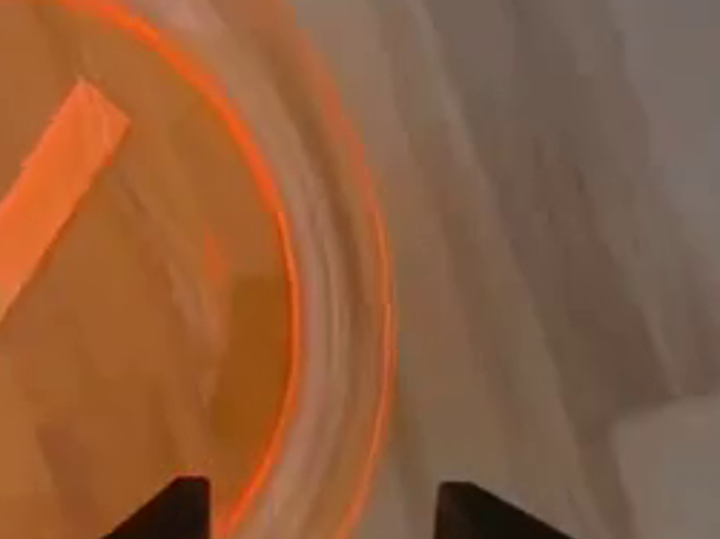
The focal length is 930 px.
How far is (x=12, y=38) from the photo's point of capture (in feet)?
0.532

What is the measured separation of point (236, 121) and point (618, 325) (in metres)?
0.070

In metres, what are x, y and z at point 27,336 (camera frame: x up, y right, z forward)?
(-0.012, -0.061, 0.165)

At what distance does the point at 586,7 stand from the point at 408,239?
0.144 feet

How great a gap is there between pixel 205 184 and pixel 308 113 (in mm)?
21

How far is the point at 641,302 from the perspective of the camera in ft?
0.497

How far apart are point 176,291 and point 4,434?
0.045 m

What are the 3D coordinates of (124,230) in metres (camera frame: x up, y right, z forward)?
(0.007, -0.042, 0.161)

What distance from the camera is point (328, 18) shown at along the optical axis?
156mm

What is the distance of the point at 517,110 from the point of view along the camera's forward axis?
153 millimetres

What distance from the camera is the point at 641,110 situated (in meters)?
0.151

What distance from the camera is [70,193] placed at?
16.2 cm

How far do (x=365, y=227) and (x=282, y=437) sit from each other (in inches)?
1.52

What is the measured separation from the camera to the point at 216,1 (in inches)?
6.22

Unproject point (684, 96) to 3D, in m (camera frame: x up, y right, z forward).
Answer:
(0.026, 0.048, 0.150)

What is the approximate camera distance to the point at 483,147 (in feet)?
0.505

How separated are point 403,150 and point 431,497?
0.191ft

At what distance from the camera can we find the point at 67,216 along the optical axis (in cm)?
16.2
